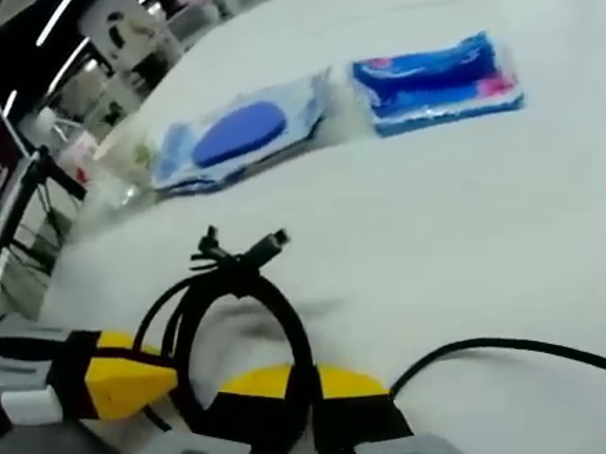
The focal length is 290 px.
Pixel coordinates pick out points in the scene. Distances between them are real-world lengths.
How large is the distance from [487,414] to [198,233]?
23.7 cm

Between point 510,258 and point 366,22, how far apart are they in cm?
38.8

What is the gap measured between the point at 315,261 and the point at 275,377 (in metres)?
0.090

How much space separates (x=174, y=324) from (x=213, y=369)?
0.041 m

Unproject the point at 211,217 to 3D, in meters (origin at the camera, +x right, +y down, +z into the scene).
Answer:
(-0.077, -0.008, 0.239)

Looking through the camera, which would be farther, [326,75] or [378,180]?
[326,75]

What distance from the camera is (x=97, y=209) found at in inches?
15.91

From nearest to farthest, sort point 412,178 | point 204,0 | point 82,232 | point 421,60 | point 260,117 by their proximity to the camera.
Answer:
point 412,178, point 421,60, point 260,117, point 82,232, point 204,0

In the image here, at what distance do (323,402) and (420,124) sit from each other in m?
0.188

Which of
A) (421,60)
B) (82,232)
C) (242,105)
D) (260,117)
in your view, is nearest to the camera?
(421,60)

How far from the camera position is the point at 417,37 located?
0.267m

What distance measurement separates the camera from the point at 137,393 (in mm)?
104

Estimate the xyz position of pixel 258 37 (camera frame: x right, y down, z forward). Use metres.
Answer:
(-0.091, -0.400, 0.517)

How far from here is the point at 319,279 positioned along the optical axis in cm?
16.5

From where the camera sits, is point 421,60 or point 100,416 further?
point 421,60

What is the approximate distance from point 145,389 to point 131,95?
402.3 centimetres

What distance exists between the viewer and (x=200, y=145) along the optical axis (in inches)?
11.55

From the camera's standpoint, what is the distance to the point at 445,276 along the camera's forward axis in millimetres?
134

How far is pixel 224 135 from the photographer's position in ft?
0.920

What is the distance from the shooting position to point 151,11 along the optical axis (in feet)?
7.618

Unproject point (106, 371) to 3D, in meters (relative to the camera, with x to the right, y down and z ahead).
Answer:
(-0.090, 0.067, 0.100)

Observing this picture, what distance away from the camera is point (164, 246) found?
0.248 metres

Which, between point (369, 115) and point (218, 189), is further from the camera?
point (218, 189)
